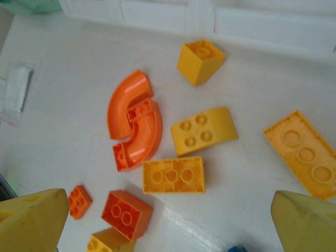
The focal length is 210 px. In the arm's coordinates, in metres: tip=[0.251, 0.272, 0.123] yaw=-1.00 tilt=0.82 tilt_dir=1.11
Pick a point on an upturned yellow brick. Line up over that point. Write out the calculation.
Upturned yellow brick: pixel (174, 175)
Where the gripper would land: (226, 185)
Error right in the picture ≈ -0.045 m
Error up in the picture ≈ 0.008 m
Picture right, in the arm's axes = (cos(yaw), sin(yaw)) = (cos(-1.00), sin(-1.00)) = (0.540, -0.841)
Picture up, in the arm's axes = (-sin(yaw), cos(yaw)) = (0.841, 0.540)
Move = error right × picture right + error up × picture up = -0.045 × (0.540, -0.841) + 0.008 × (0.841, 0.540) = (-0.018, 0.042) m
New position = tip + move = (0.251, 0.272) + (-0.018, 0.042) = (0.233, 0.314) m
Distance to move = √((-0.018)² + 0.042²) = 0.046 m
Lined up to begin with (within 0.02 m)? 0.046 ≥ 0.02, so no
